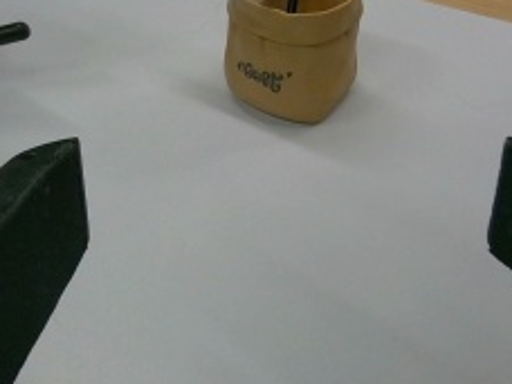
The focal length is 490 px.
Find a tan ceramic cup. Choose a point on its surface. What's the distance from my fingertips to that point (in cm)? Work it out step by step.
Where the fingertips would meet: at (282, 158), depth ≈ 11.2 cm
Tan ceramic cup: at (288, 50), depth ≈ 26.7 cm
Forward = object depth - fingertip depth = 26.7 - 11.2 = 15.5 cm
Right of the fingertips ≈ 1.6 cm
Down from the fingertips ≈ -5.0 cm
Straight-line distance = sqrt(forward^2 + right^2 + down^2) = sqrt(15.5^2 + 1.6^2 + (-5.0)^2) = 16.4 cm
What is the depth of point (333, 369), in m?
0.192
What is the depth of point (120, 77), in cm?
35.5
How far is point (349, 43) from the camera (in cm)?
27.7
